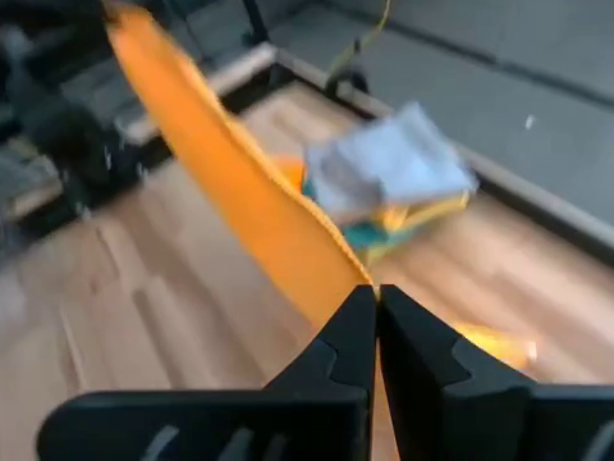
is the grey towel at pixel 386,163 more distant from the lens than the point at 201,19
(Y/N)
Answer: N
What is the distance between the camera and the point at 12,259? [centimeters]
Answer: The point at 12,259 sits about 67.1 cm away.
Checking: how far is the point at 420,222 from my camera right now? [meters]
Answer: Around 0.485 m.
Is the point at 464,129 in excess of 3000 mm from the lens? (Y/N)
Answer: N
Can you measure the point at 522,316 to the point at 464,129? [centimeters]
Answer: The distance is about 161.0 cm.
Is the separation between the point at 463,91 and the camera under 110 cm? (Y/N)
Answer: N
